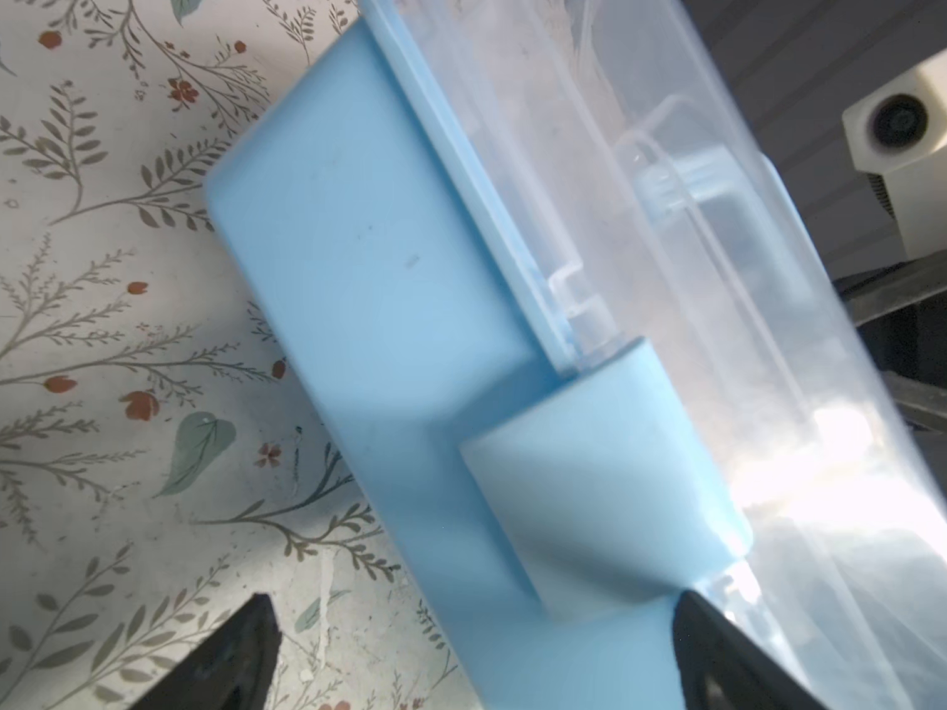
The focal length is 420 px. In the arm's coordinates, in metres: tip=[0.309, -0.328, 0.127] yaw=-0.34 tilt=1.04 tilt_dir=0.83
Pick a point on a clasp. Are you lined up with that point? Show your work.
Clasp: at (594, 495)
Where the gripper would land if lowered straight down: (321, 610)
Gap right in the image ≈ 0.014 m
Gap up in the image ≈ 0.022 m
Image right, in the arm's axes = (cos(yaw), sin(yaw)) = (cos(-0.34), sin(-0.34)) = (0.943, -0.333)
Image up, in the arm's axes = (-sin(yaw), cos(yaw)) = (0.333, 0.943)
Move = gap right × image right + gap up × image up = 0.014 × (0.943, -0.333) + 0.022 × (0.333, 0.943) = (0.021, 0.016) m
Target = tip + move = (0.309, -0.328) + (0.021, 0.016) = (0.330, -0.312) m
Distance to move = √(0.021² + 0.016²) = 0.026 m
Lined up (within 0.02 m)? 0.026 ≥ 0.02, so no
